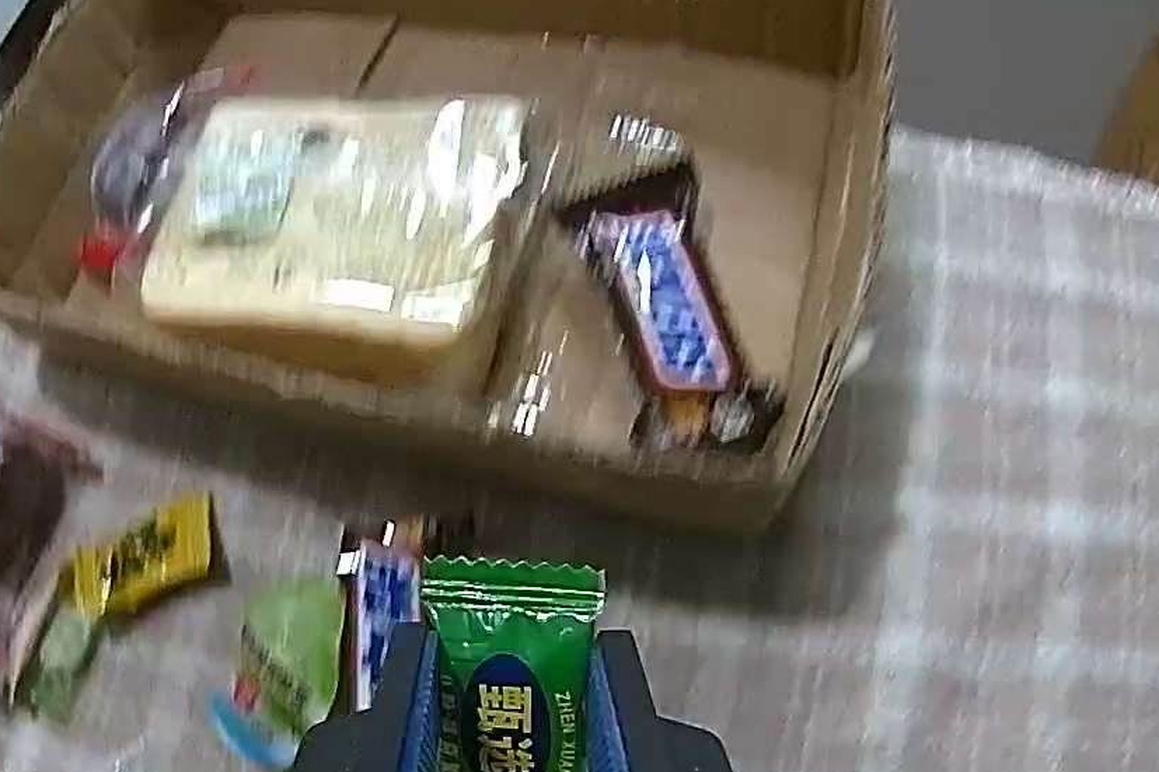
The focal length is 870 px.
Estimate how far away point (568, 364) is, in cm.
23.3
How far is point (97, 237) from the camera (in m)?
0.26
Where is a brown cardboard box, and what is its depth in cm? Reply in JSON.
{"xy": [742, 32], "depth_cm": 24.9}
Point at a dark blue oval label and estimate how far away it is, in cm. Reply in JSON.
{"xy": [508, 715], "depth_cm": 11.4}
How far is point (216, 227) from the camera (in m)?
0.23
